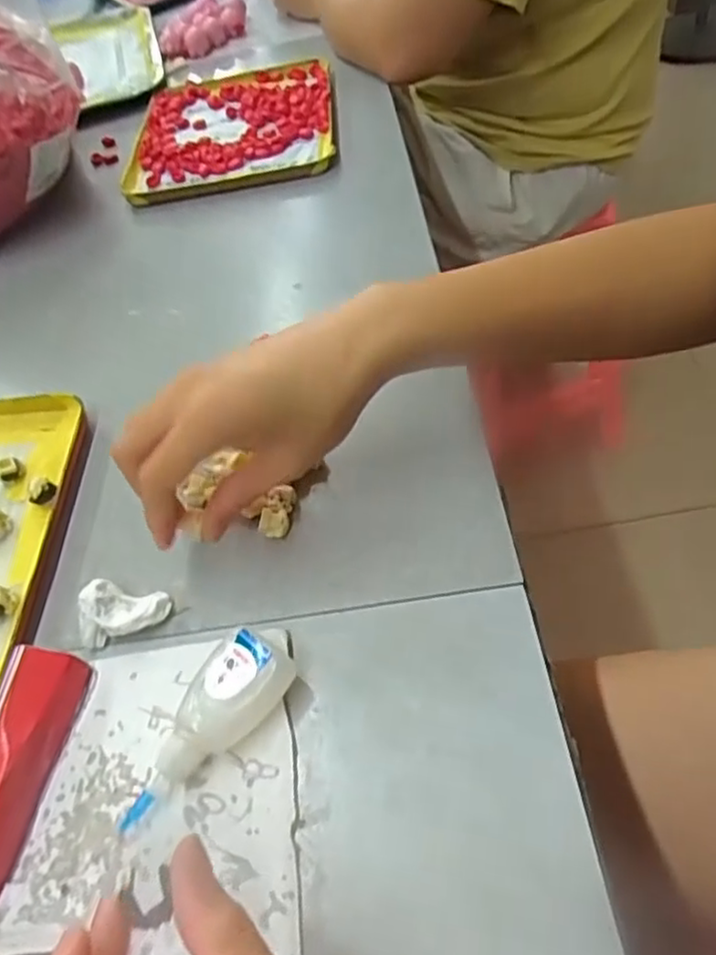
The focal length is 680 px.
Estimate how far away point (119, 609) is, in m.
0.32
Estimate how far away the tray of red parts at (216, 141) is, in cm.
68.8
